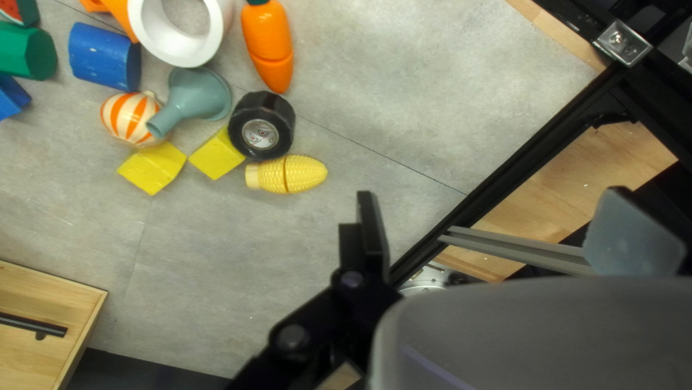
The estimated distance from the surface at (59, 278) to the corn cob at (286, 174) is 406 mm.
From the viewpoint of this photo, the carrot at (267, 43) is 279 mm away.
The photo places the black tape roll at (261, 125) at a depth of 329 mm.
